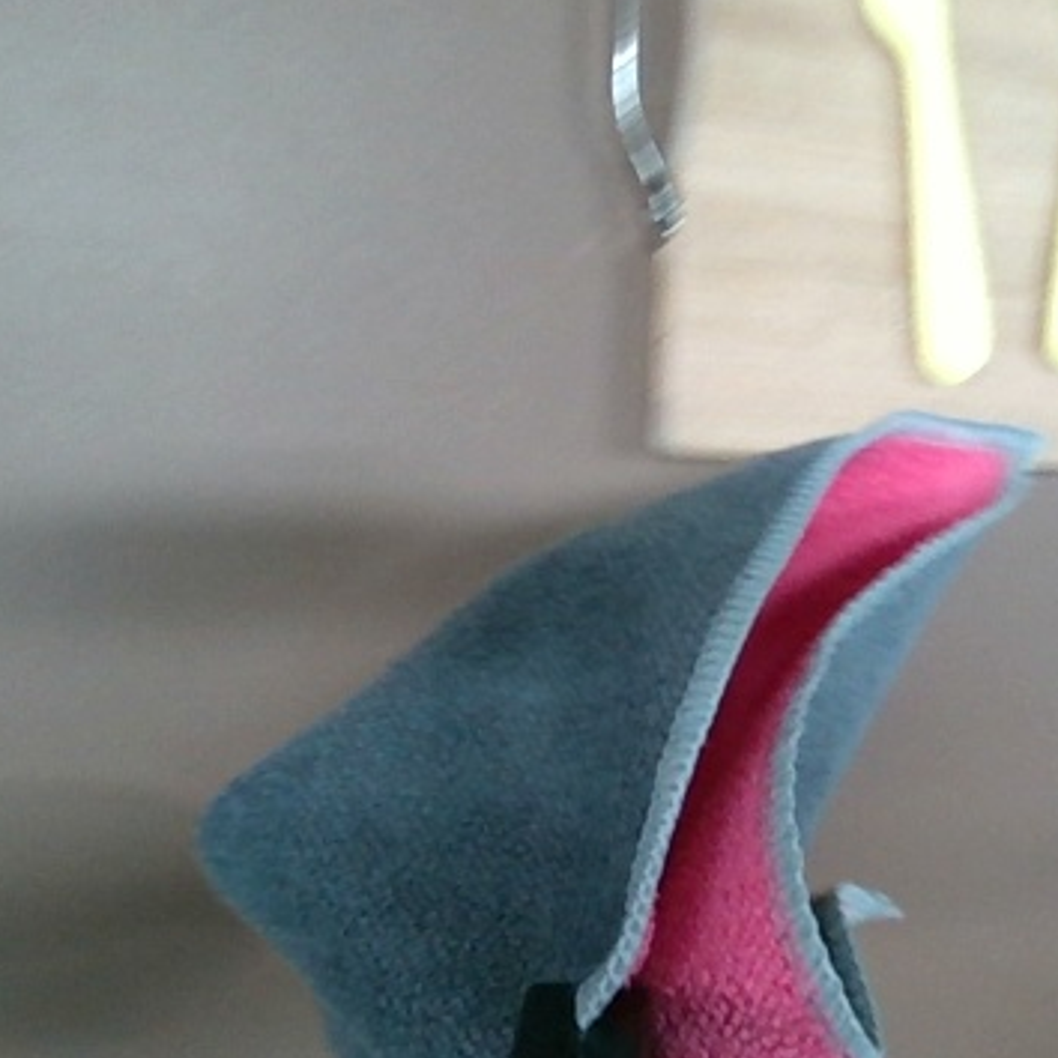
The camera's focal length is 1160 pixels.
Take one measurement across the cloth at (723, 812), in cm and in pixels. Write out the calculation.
Real span ≈ 9.6 cm
Edges: (552, 552), (880, 1051)
Apparent span = √((880 − 552)² + (1051 − 552)²) = 597 px
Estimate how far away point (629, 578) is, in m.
0.18
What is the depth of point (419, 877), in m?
0.17
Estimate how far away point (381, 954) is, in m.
0.17
